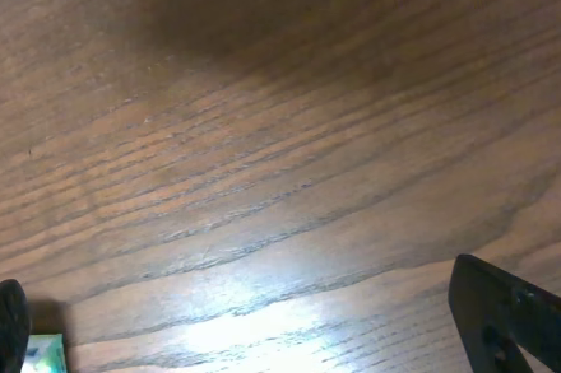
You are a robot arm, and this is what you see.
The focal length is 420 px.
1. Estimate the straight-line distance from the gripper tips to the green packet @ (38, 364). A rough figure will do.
approximately 13 cm
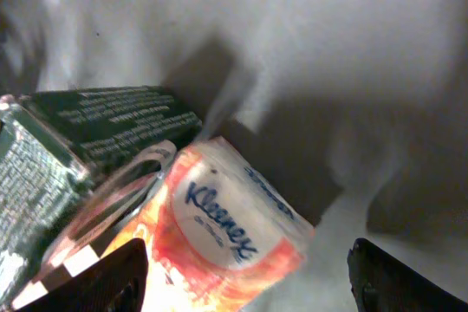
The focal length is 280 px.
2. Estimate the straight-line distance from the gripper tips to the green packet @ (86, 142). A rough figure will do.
approximately 6 cm
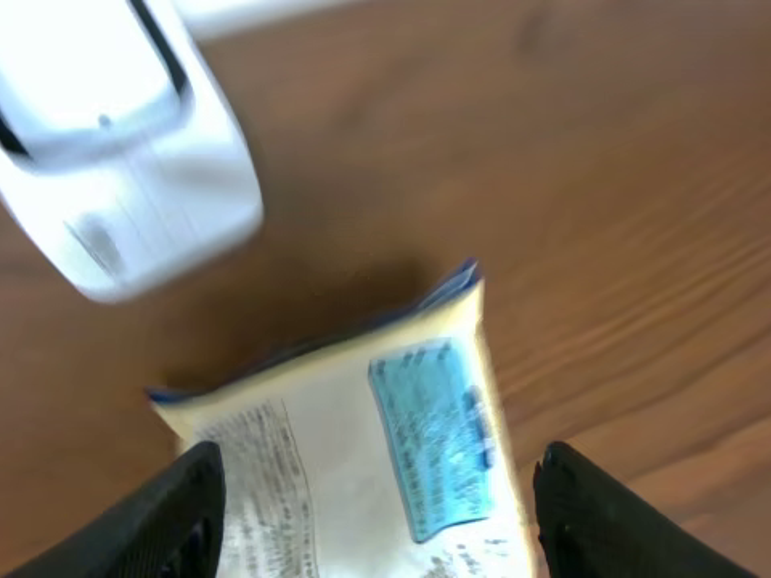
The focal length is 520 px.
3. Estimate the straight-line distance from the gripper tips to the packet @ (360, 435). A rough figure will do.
approximately 7 cm
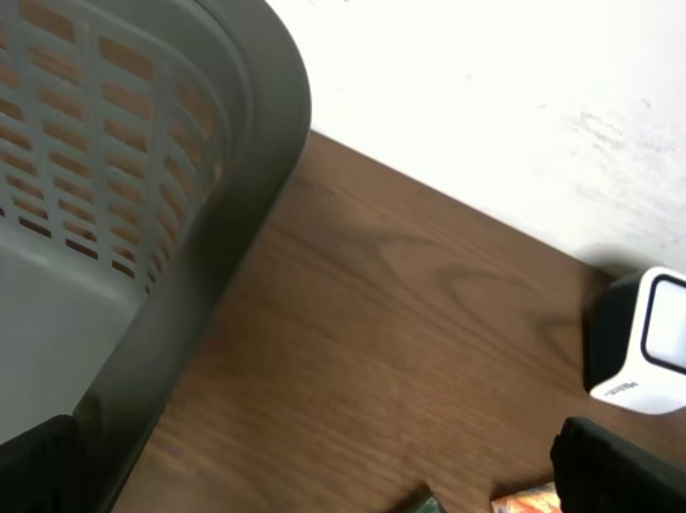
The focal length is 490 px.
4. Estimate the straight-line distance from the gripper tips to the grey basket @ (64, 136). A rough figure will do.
approximately 23 cm
